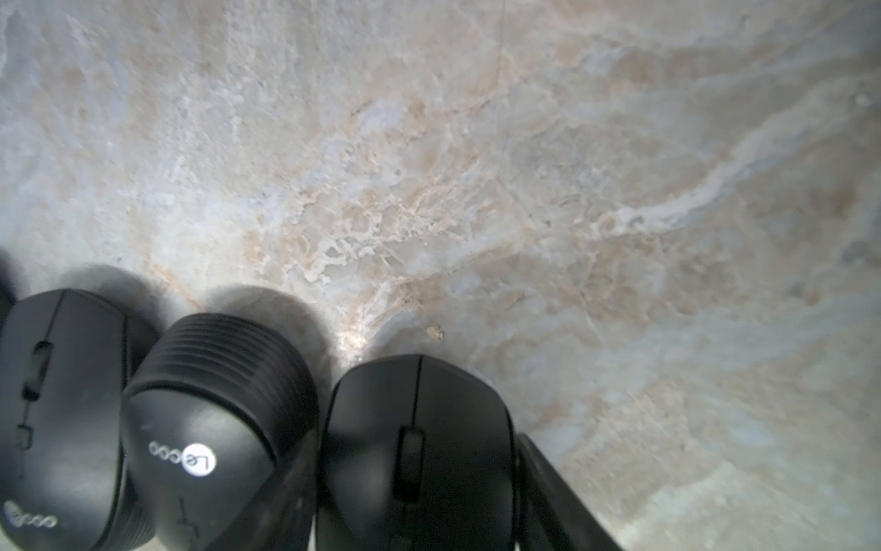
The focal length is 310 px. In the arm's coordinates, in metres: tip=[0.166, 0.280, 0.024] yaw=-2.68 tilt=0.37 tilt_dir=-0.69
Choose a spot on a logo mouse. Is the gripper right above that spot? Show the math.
Logo mouse: pixel (215, 429)
Where the gripper would land: (424, 452)
Gap right in the image ≈ -0.059 m
Gap up in the image ≈ 0.010 m
Image right, in the arm's axes = (cos(yaw), sin(yaw)) = (cos(-2.68), sin(-2.68)) = (-0.895, -0.445)
Image up, in the arm's axes = (-sin(yaw), cos(yaw)) = (0.445, -0.895)
Move = gap right * image right + gap up * image up = -0.059 * (-0.895, -0.445) + 0.010 * (0.445, -0.895) = (0.057, 0.017) m
Target = tip + move = (0.166, 0.280) + (0.057, 0.017) = (0.223, 0.297) m
Distance to move = sqrt(0.057^2 + 0.017^2) = 0.059 m
Lined up (within 0.02 m)? 0.059 >= 0.02, so no
